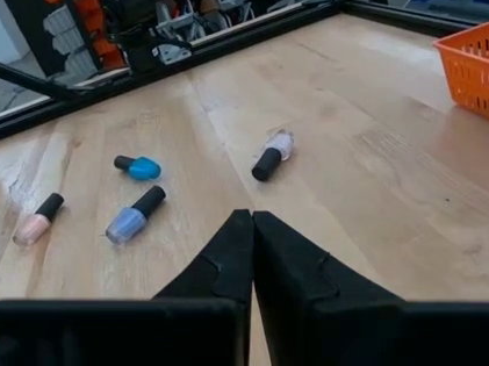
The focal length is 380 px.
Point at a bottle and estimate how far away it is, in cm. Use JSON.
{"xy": [131, 220], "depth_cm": 31.8}
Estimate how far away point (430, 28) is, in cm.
48.4
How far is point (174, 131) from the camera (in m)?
0.47
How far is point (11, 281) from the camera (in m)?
0.32
